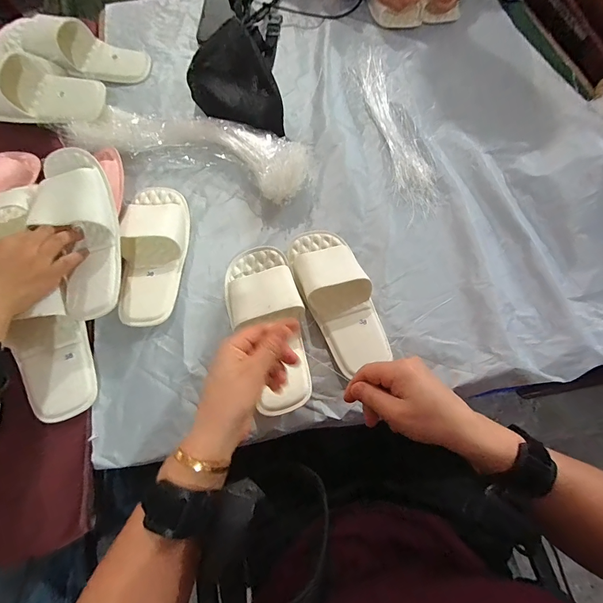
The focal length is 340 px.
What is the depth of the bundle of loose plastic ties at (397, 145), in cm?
62.5
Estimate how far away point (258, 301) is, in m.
0.44
